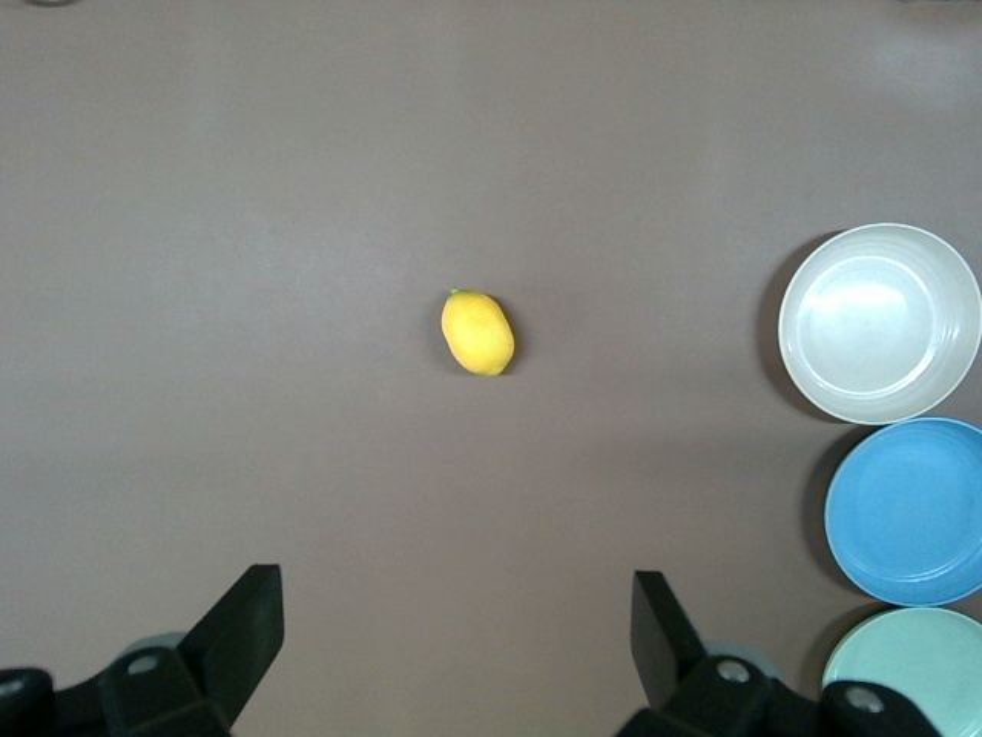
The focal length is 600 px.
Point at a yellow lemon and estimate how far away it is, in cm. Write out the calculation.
Position in the image: (477, 333)
Edge pixels: (477, 292), (477, 373)
Size in the image = 373 − 292 = 81 px
Actual size ≈ 7.8 cm
Depth = focal length × actual size ÷ size in the image = 600 × 7.8 ÷ 81 = 57.8 cm
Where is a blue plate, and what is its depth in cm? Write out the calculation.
Position in the image: (909, 510)
Edge pixels: (902, 423), (902, 605)
Size in the image = 605 − 423 = 182 px
Actual size ≈ 19.2 cm
Depth = focal length × actual size ÷ size in the image = 600 × 19.2 ÷ 182 = 63.3 cm
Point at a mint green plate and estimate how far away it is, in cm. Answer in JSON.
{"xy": [909, 670], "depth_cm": 62.5}
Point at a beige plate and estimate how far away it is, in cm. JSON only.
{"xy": [879, 323], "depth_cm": 59.6}
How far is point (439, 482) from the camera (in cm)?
63.3
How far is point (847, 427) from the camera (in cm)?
61.6
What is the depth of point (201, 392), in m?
0.632
